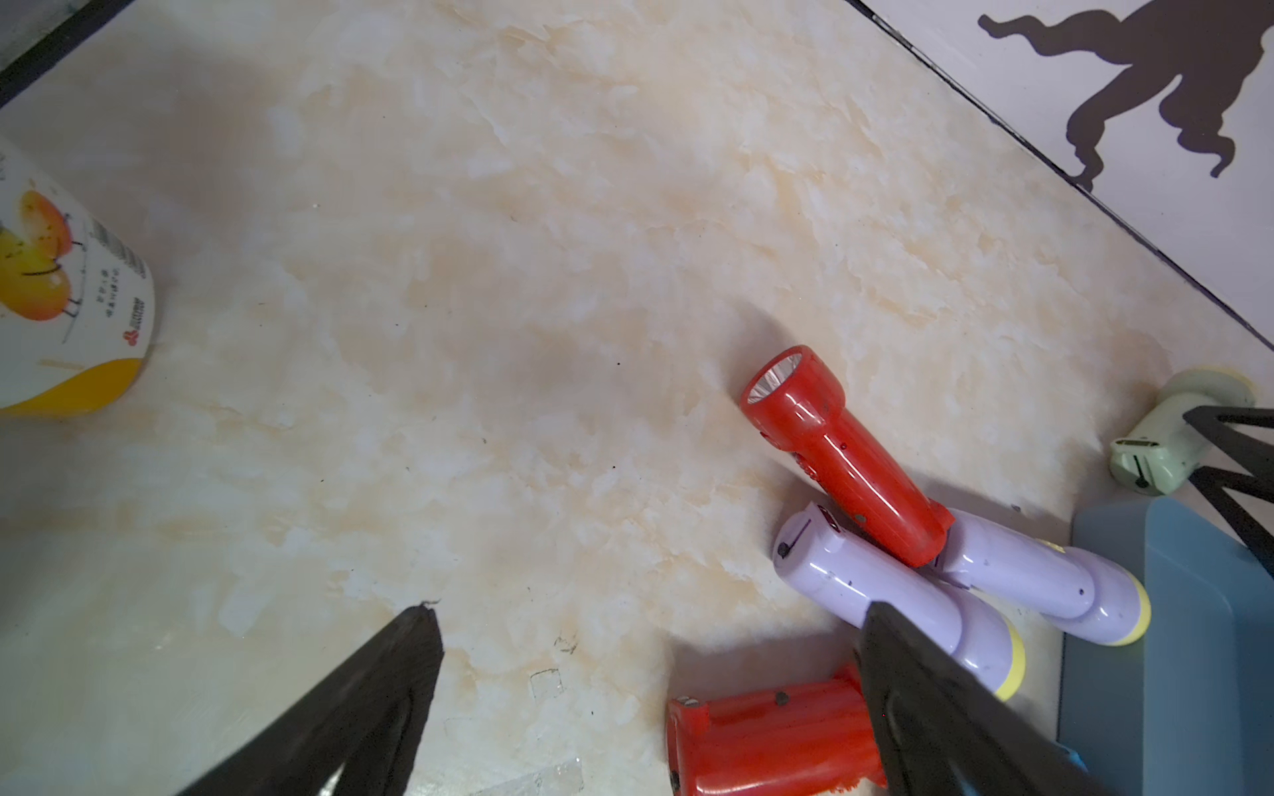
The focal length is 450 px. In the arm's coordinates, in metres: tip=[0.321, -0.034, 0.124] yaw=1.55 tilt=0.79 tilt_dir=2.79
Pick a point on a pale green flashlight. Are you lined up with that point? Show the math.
Pale green flashlight: pixel (1165, 440)
Where the gripper would land, going straight down: (563, 572)
Offset right in the image ≈ 0.399 m
Offset up in the image ≈ 0.064 m
Image right, in the arm's axes = (cos(yaw), sin(yaw)) = (cos(1.55), sin(1.55)) = (0.021, 1.000)
Image up, in the arm's axes = (-sin(yaw), cos(yaw)) = (-1.000, 0.021)
Move = offset right * image right + offset up * image up = 0.399 * (0.021, 1.000) + 0.064 * (-1.000, 0.021) = (-0.056, 0.400) m
Target = tip + move = (0.321, -0.034) + (-0.056, 0.400) = (0.265, 0.366) m
Length of the move = sqrt((-0.056)^2 + 0.400^2) = 0.404 m
Lined up (within 0.02 m)? 0.404 >= 0.02, so no
